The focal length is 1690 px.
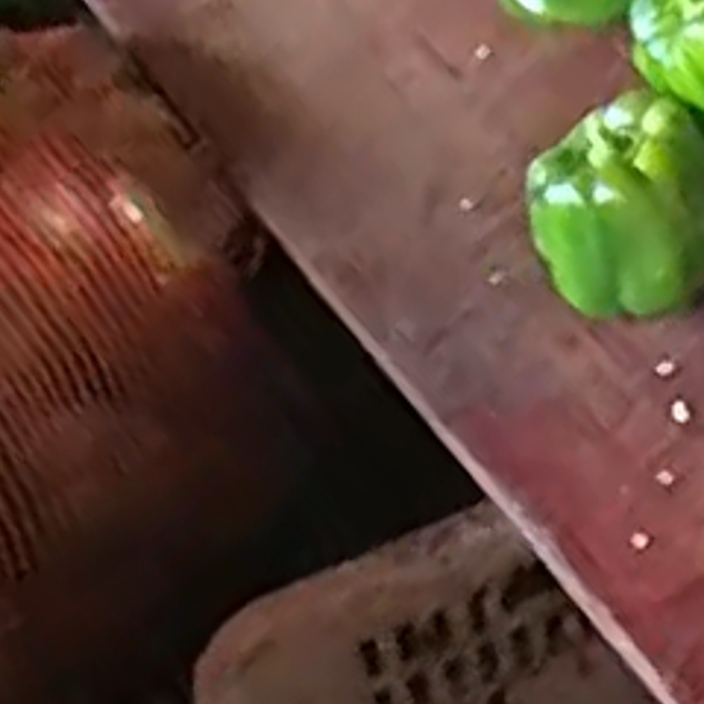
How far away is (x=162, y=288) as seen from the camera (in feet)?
2.467

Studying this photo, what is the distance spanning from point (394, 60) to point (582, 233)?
21.8 centimetres

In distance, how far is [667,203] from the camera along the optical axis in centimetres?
61.4

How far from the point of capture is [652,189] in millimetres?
611

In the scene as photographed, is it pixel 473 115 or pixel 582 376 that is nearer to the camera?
pixel 582 376

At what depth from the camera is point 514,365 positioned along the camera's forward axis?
0.668 meters

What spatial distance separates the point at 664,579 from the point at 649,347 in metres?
0.105

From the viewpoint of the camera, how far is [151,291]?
0.751m

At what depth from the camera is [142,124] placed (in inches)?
30.72

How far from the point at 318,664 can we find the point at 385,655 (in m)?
0.035

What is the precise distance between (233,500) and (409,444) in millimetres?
80

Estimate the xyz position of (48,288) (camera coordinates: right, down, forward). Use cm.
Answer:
(-12.6, -2.7, 72.4)

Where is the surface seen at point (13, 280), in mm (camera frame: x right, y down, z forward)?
(-140, -31, 723)

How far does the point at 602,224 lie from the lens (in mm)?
617

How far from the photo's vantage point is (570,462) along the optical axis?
0.628m

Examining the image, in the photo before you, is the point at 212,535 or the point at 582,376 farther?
the point at 212,535

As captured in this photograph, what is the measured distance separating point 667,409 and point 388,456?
0.509ft

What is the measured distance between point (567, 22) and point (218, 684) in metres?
0.316

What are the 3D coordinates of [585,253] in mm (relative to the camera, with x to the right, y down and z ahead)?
(86, -36, 622)

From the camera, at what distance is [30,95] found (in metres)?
0.802
